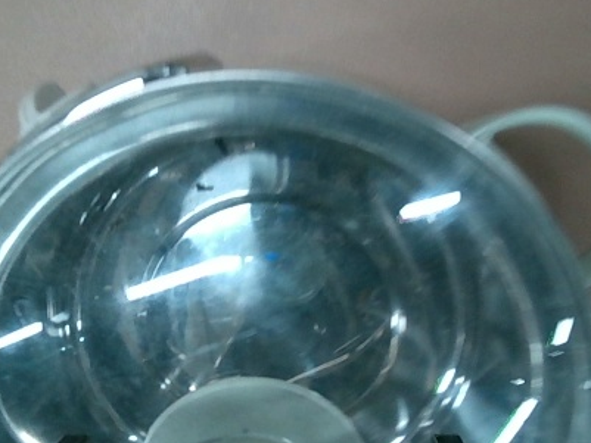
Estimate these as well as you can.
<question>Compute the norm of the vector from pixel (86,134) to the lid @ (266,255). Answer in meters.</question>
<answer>0.089</answer>
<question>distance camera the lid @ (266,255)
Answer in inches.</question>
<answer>9.6</answer>
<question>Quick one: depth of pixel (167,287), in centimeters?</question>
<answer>23.8</answer>
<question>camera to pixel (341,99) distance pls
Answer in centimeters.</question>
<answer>20.0</answer>
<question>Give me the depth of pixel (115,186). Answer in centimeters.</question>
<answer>21.2</answer>
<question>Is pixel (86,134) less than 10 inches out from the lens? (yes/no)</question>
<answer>Yes</answer>
